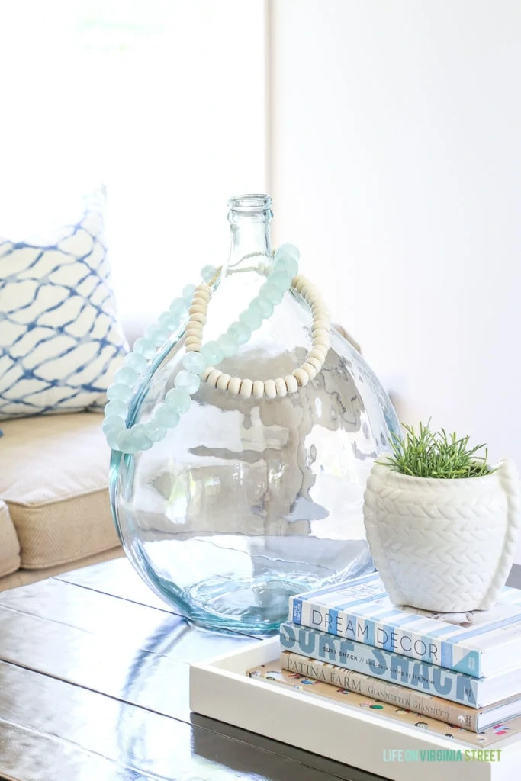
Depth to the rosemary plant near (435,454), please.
Approximately 1.82 m.
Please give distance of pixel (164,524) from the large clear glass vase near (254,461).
Approximately 0.15 m.
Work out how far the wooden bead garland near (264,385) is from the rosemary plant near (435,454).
Approximately 0.25 m.
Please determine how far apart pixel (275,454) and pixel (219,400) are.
Approximately 0.10 m.
